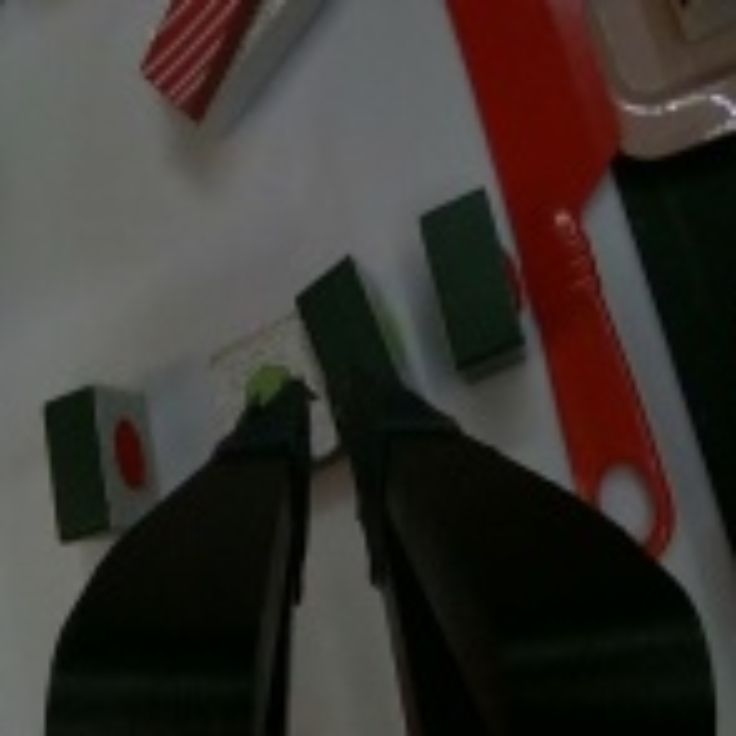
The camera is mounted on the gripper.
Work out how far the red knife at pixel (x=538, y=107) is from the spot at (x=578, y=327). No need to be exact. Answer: 6 cm
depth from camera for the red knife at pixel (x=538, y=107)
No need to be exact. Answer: 26 cm
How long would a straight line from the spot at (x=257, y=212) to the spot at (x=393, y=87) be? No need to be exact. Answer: 6 cm
